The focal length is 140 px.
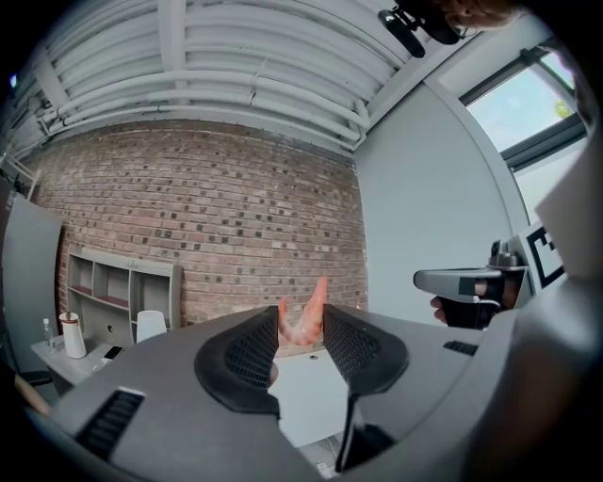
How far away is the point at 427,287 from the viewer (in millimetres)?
136

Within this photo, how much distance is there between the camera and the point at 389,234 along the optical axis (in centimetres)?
104.2

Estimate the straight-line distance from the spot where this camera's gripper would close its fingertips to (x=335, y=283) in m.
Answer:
0.993

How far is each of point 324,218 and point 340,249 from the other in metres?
0.272

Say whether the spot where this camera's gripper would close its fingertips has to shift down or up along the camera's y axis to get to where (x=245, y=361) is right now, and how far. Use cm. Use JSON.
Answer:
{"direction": "down", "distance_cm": 1.9}

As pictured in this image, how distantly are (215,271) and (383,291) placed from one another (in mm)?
1222

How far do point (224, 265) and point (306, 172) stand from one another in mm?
948

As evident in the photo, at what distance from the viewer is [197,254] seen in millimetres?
725

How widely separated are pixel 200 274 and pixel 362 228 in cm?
130.2

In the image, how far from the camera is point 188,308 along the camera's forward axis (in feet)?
2.101

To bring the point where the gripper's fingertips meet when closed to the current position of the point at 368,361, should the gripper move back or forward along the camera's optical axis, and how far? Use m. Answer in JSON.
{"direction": "back", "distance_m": 0.053}

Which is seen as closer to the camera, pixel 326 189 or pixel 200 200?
pixel 200 200

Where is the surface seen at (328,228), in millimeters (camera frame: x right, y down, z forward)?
(221, -76, 1103)

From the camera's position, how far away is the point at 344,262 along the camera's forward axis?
109.3cm

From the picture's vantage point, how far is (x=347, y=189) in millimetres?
1286

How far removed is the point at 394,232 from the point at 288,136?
1.271 meters

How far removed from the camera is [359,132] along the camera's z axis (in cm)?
110.0

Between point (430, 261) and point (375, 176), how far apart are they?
34.85 inches

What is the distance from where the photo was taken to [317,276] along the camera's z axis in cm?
98.2

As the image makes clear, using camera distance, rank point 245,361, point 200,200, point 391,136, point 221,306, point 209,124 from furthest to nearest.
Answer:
point 391,136 > point 209,124 > point 200,200 > point 221,306 > point 245,361

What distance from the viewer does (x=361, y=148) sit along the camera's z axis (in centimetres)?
136.9

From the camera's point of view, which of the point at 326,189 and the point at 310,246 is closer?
the point at 310,246

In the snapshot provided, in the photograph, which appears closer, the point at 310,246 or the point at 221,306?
the point at 221,306

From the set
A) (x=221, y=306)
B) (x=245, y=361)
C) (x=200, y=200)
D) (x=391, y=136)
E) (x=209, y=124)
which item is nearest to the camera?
(x=245, y=361)

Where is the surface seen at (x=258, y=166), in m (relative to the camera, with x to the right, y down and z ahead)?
(-0.315, -0.546, 0.992)

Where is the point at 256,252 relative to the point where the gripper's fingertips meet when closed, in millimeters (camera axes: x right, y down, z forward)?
(-278, 40, 751)

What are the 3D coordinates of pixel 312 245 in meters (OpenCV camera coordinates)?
(0.087, 0.053, 1.017)
